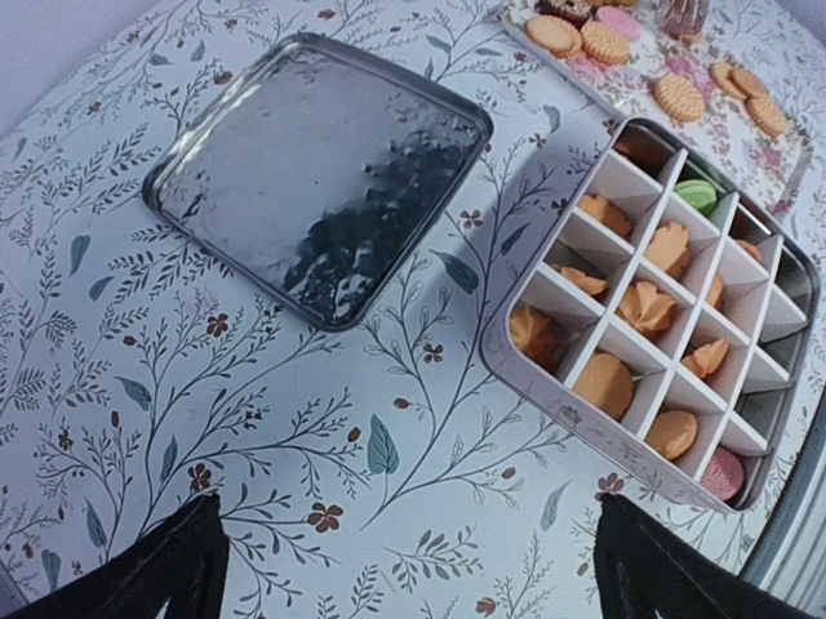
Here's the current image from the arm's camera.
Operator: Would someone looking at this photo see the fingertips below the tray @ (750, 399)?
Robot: Yes.
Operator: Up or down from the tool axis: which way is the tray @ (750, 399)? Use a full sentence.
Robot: For pointing at the tray @ (750, 399), the required vertical shift in the gripper's frame is down.
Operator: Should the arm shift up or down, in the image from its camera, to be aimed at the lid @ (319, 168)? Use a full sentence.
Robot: Seen from the hand camera, aiming at the lid @ (319, 168) calls for a shift up.
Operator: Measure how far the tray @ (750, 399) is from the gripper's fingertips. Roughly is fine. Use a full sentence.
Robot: The Euclidean distance from the gripper fingertips to the tray @ (750, 399) is 26 centimetres.
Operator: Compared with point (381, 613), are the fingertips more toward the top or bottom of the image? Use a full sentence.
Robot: The fingertips are closer to the top edge than point (381, 613).
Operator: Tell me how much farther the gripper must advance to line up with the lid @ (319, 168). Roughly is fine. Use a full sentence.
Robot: The forward distance from the fingertips along the tool axis to the lid @ (319, 168) is 22 centimetres.
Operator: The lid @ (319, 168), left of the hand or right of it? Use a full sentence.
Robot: The lid @ (319, 168) lies to the gripper's left.
